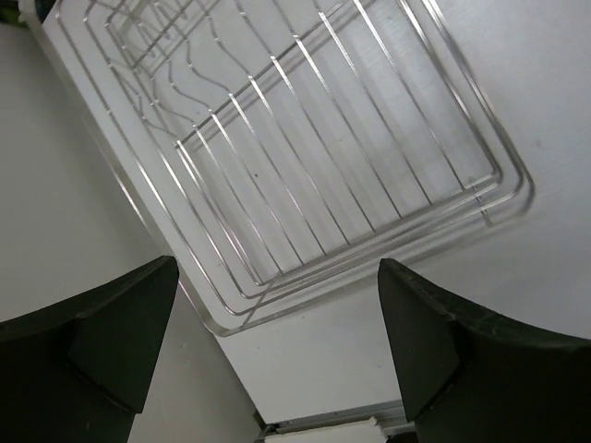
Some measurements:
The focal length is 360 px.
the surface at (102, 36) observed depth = 46.3 cm
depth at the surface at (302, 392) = 48.6 cm
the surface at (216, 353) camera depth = 57.0 cm
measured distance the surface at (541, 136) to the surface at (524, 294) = 14.5 cm
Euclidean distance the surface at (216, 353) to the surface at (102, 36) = 47.7 cm
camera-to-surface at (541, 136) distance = 29.8 cm
